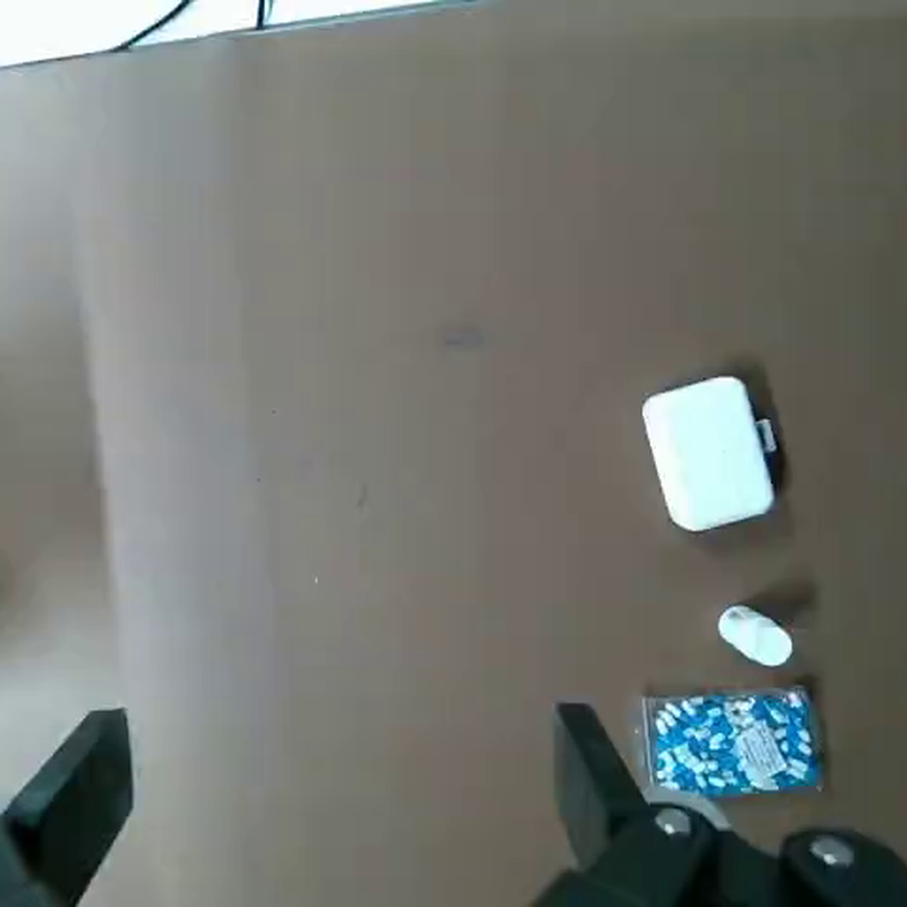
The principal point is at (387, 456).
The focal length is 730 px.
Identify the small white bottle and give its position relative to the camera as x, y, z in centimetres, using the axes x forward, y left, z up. (54.8, -26.9, -12.9)
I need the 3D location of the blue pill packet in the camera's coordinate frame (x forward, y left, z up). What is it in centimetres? (57.7, -26.0, -22.9)
